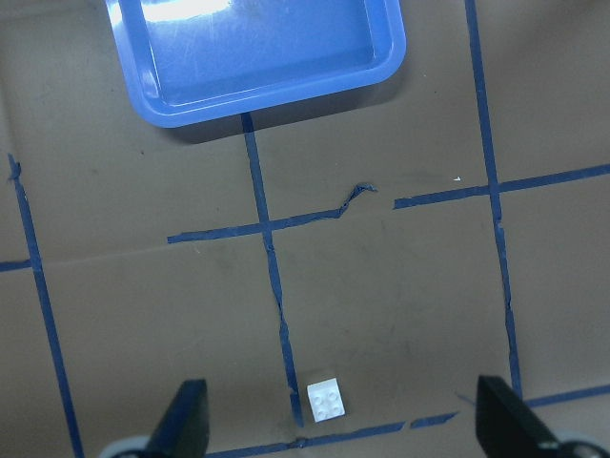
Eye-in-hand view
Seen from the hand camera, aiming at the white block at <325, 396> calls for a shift down.
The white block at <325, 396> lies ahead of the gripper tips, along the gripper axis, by 28.1 centimeters.
